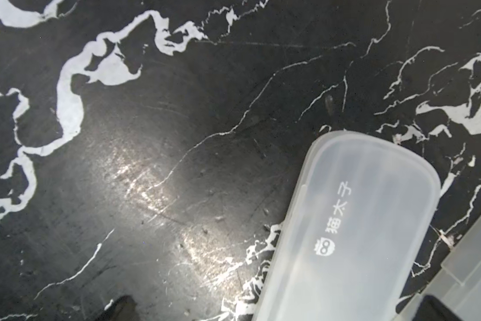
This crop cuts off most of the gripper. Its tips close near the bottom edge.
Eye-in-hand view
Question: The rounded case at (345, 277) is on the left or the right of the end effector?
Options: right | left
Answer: right

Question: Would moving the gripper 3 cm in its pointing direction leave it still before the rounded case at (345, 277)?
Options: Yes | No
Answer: Yes

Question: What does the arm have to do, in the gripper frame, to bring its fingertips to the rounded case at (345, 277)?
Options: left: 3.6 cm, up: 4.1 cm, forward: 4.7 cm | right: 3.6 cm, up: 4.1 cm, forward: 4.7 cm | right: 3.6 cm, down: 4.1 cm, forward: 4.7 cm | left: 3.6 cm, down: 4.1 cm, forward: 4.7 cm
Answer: right: 3.6 cm, down: 4.1 cm, forward: 4.7 cm

